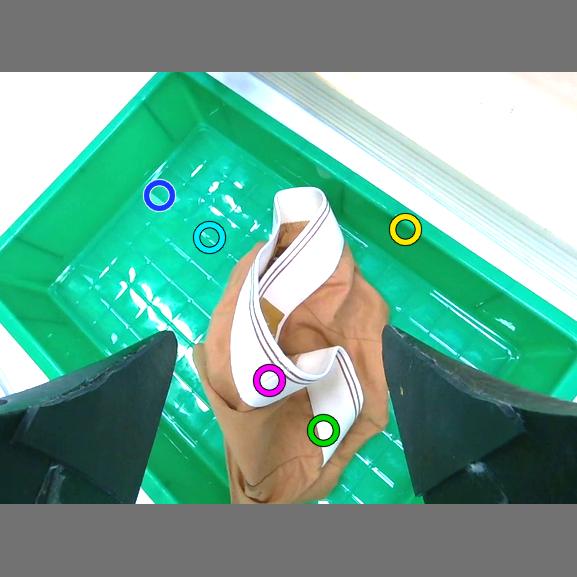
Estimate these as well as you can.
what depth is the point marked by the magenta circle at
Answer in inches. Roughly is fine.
7 inches
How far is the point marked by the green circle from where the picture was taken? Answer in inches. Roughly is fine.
9 inches
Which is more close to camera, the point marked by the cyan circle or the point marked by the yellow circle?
the point marked by the yellow circle
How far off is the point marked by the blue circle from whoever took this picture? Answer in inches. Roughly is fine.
13 inches
